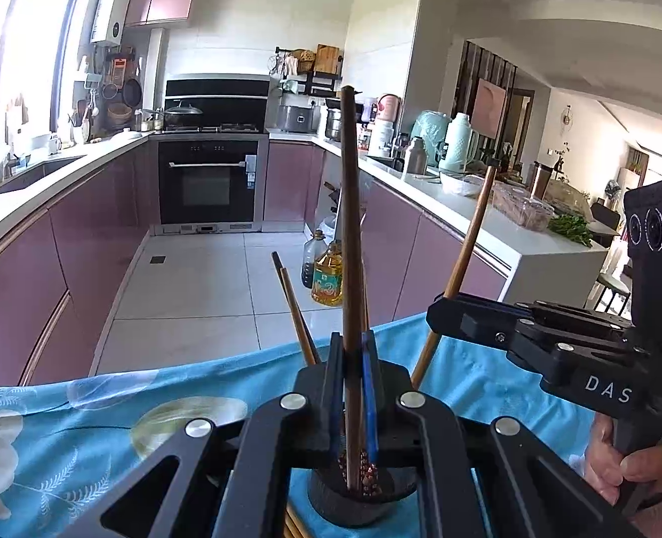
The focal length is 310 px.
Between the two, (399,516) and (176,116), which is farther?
(176,116)

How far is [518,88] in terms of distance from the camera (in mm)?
3239

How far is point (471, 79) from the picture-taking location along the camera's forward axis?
2.851m

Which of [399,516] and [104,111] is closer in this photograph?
[399,516]

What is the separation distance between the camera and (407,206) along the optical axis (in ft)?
3.452

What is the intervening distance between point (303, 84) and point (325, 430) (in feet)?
9.400

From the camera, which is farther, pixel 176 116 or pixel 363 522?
pixel 176 116

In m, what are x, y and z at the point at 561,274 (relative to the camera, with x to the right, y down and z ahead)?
(0.652, 0.019, 0.697)

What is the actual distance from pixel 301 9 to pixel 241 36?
23.07 inches

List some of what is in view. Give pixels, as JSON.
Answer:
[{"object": "upright brown chopstick", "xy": [350, 219]}, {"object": "black mesh holder", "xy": [361, 504]}, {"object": "blue floral cloth", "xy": [71, 420]}]

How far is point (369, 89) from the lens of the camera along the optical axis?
6.388ft

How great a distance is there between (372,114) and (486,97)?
2.327 metres

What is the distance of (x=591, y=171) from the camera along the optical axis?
331.0 cm

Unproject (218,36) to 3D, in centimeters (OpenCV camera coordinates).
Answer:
(-100.5, -197.2, 195.7)

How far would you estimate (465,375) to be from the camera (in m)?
0.390

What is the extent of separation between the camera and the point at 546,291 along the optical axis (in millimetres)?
708

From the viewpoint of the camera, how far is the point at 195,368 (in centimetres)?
33.7

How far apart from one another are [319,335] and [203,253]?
1088mm
